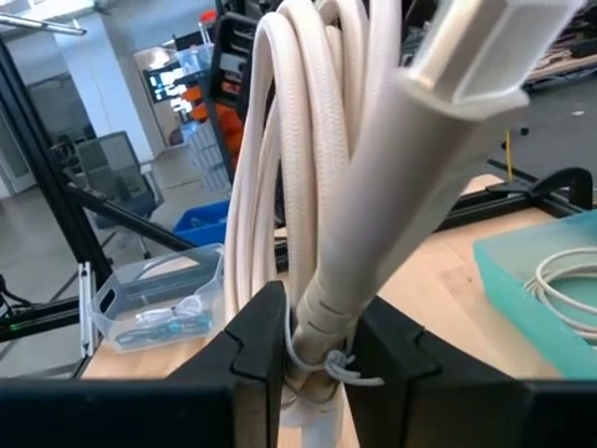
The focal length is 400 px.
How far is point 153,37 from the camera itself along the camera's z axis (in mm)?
4735

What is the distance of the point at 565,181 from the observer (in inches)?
25.68

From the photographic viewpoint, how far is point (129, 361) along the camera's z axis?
541 millimetres

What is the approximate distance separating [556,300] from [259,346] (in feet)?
1.55

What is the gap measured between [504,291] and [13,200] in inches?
240.80

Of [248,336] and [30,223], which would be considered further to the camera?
[30,223]

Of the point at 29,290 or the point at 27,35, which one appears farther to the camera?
the point at 27,35

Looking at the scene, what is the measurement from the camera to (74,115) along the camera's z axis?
4.69 m

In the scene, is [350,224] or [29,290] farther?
[29,290]

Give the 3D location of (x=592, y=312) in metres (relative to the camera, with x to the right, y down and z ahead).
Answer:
(0.277, 0.084, 0.396)

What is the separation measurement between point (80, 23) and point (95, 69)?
1.689 feet

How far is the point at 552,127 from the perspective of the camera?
141.03 inches

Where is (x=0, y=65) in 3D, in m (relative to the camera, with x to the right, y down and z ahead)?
(-0.410, -0.219, 0.516)

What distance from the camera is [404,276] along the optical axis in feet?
1.89

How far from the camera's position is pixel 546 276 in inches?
18.53

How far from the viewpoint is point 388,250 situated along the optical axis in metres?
0.06

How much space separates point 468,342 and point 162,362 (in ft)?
1.24

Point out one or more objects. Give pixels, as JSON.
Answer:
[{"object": "cream cable coil", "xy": [291, 149]}]
